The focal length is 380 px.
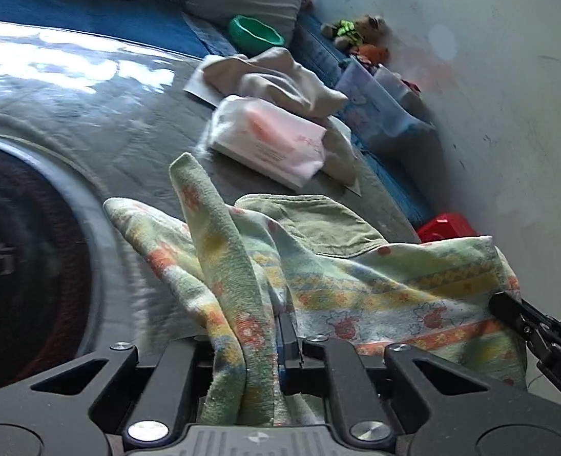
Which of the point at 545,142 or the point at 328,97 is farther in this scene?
the point at 545,142

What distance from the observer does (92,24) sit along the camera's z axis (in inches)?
45.58

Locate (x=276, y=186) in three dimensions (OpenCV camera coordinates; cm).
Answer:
(-0.4, -5.1, 47.1)

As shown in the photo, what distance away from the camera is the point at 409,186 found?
1.785 metres

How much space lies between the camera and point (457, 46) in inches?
65.64

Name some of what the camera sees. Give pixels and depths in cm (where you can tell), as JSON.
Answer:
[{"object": "glass-topped table", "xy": [27, 89]}, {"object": "pale green towel", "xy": [309, 279]}, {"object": "tissue pack", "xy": [272, 140], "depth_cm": 43.4}]

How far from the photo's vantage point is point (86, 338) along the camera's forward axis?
23.0cm

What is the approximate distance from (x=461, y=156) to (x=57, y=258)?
184.6 cm

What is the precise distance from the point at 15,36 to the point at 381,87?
5.177 feet

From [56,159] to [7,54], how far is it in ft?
0.624

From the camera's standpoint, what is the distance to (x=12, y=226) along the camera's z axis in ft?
0.778

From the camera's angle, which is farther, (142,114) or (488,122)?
(488,122)

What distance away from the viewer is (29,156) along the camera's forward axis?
0.281m

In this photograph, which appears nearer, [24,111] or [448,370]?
[448,370]

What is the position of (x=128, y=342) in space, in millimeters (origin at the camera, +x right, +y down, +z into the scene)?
(-107, 81, 246)

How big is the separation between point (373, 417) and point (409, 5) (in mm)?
2314

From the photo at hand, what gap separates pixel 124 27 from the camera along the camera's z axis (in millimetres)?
1264

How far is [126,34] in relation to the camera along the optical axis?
1238 millimetres
